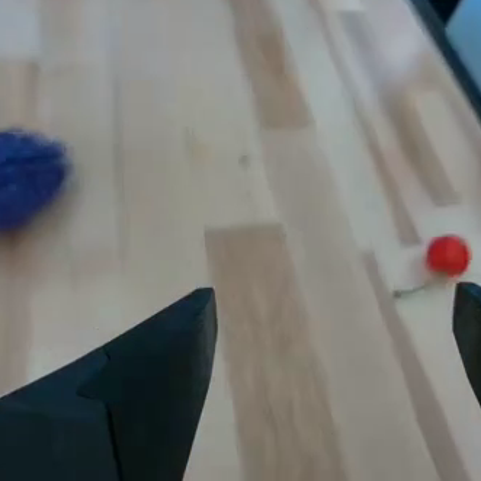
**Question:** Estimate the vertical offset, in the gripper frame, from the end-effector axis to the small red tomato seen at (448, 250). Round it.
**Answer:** The up/down move of the end effector in its own frame that lines it up with the small red tomato seen at (448, 250) is 0.05 m down.

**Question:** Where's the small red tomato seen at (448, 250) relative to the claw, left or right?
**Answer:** Aligning the TCP with the small red tomato seen at (448, 250) requires a shift to the right.

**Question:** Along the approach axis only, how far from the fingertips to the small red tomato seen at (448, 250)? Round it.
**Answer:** The axial distance from the jaws to the small red tomato seen at (448, 250) is 0.16 m.

